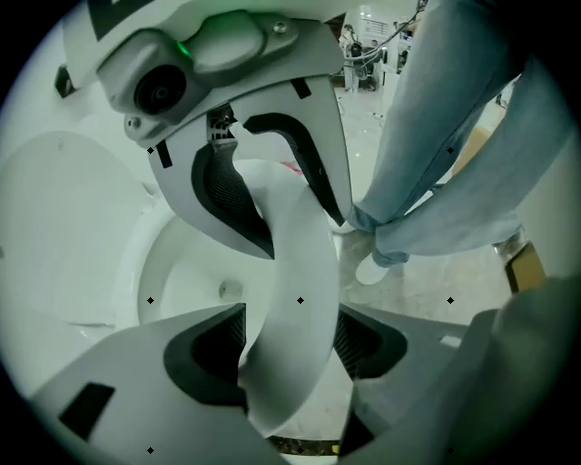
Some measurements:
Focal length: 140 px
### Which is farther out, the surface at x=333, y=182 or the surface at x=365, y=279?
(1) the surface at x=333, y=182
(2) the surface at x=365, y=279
2

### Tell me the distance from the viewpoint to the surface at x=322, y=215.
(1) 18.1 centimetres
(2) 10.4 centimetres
2

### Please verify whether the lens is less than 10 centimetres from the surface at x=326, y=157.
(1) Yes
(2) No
1

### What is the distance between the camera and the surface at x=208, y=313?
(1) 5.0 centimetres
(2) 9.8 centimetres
1

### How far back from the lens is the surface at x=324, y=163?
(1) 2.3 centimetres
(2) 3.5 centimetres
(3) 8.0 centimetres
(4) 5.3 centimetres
3

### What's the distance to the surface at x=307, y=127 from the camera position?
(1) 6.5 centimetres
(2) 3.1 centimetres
1

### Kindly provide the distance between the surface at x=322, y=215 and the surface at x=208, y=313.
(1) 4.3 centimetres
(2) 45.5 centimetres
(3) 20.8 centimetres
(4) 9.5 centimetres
4

